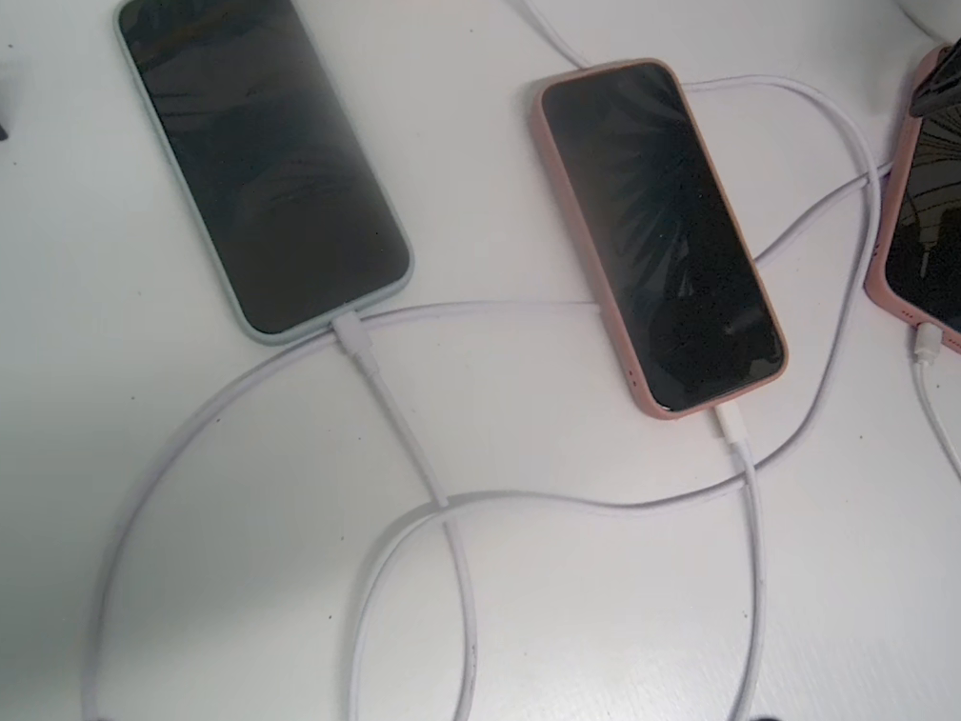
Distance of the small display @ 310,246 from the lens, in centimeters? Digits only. 25.2
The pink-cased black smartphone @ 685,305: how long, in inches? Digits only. 5.9
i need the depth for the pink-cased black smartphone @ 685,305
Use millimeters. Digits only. 275
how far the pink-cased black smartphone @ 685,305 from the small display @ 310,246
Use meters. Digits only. 0.160
